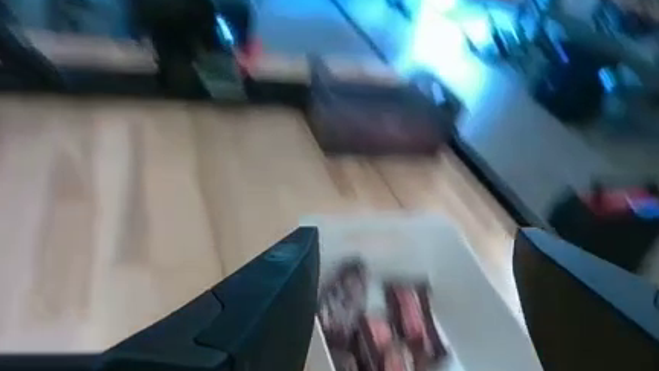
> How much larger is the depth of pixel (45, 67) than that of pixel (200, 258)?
~160 millimetres
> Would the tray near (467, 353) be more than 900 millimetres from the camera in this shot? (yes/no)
No
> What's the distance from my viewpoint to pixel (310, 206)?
~524 millimetres
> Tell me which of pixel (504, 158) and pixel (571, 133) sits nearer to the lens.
Pixel (504, 158)
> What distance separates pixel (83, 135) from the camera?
~548 millimetres
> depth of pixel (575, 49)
~3348 millimetres
